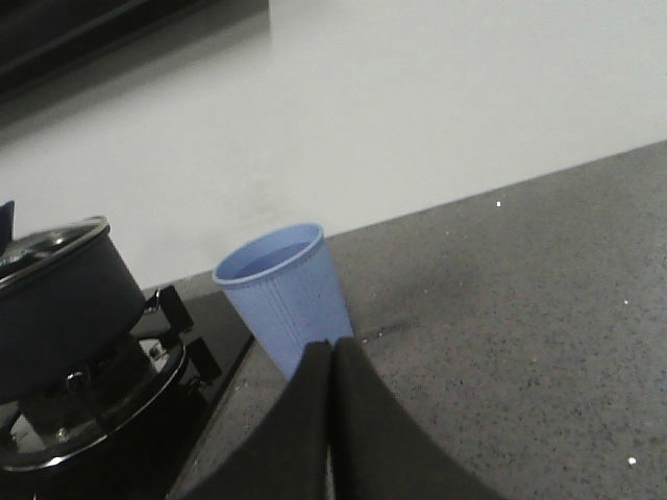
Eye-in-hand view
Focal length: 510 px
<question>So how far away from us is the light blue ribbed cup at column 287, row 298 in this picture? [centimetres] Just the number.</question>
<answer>32.0</answer>
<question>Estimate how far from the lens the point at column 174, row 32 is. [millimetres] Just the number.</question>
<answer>604</answer>
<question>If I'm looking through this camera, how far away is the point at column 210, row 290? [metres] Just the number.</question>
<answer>0.641</answer>
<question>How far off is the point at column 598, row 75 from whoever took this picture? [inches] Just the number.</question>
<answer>21.5</answer>
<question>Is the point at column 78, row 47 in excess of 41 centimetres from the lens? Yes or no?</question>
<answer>yes</answer>
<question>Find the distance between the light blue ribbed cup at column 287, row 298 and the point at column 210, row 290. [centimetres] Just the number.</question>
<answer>34.7</answer>
